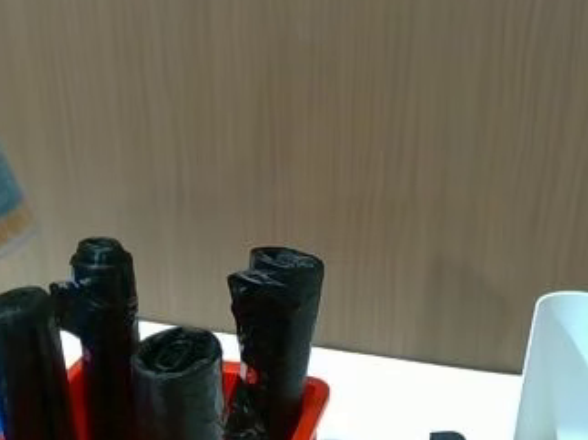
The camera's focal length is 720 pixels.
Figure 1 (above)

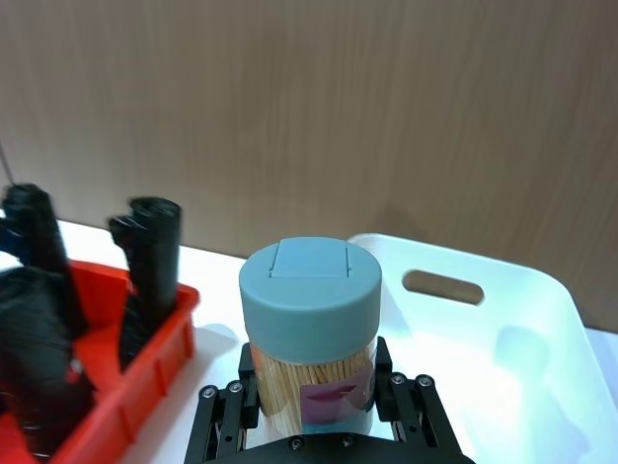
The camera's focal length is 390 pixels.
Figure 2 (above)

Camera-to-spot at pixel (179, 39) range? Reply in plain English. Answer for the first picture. In camera coordinates, the spot at pixel (179, 39) has a depth of 0.597 metres.
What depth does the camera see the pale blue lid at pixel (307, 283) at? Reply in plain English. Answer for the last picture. The distance between the lens and the pale blue lid at pixel (307, 283) is 0.110 metres.
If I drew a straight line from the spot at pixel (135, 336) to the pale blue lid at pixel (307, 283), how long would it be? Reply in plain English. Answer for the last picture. Measured point to point, the spot at pixel (135, 336) and the pale blue lid at pixel (307, 283) are 0.282 metres apart.
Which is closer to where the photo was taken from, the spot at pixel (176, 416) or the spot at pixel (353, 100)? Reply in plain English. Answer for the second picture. The spot at pixel (176, 416) and the spot at pixel (353, 100) differ in depth, and the closer of them is the spot at pixel (176, 416).
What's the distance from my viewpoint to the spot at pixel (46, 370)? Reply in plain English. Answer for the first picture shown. The spot at pixel (46, 370) lies at roughly 0.369 metres from the camera.
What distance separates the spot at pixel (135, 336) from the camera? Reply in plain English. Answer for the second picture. The spot at pixel (135, 336) has a depth from the camera of 0.335 metres.
